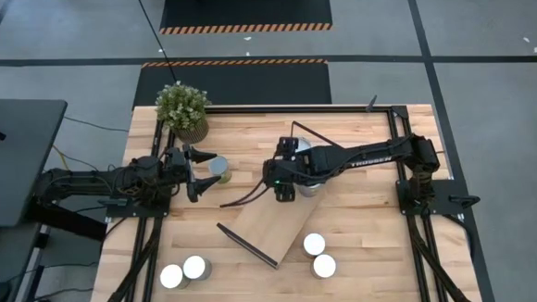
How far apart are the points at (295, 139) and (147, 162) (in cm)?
39.6
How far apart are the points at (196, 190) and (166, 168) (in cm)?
11.4
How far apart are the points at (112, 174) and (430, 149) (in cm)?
83.7
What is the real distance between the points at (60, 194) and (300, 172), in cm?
68.8
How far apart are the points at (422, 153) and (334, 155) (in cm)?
21.1
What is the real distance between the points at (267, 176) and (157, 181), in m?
0.34
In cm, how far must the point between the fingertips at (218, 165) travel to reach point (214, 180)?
5.3
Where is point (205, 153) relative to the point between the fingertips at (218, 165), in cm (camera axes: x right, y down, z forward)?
-4.5, -3.6, 1.2
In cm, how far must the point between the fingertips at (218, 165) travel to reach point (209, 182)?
6.3
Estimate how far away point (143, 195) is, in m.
0.90
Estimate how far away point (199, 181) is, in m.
0.83
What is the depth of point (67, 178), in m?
0.80
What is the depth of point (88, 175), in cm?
81.6
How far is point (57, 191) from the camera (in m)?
0.82
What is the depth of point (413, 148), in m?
0.71
